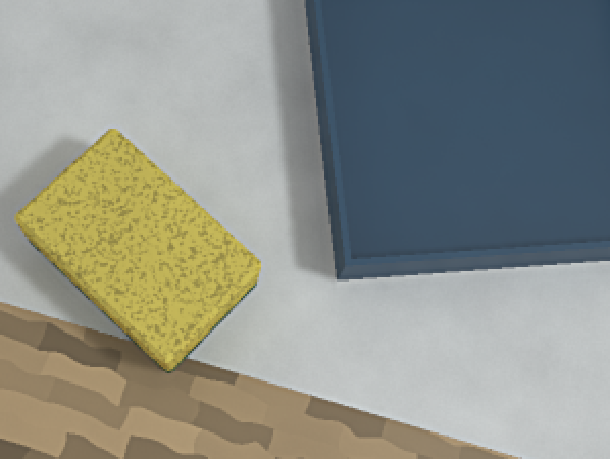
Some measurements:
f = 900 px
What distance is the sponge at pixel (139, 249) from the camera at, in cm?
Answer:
~35.9 centimeters
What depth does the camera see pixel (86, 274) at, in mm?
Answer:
~354 millimeters
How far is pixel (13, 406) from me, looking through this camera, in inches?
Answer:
~14.5 inches
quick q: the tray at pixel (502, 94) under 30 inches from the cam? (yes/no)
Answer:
Yes
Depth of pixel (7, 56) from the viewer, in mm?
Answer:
~412 millimeters
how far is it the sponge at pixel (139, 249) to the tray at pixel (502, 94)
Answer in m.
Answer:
~0.188 meters
